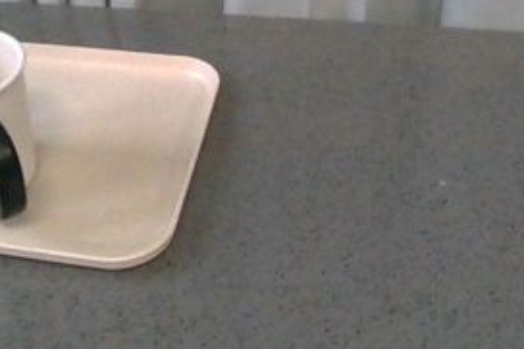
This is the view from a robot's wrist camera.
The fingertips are 228 mm off the work surface.
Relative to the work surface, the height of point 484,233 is 0 mm.
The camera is 306 mm above the work surface.
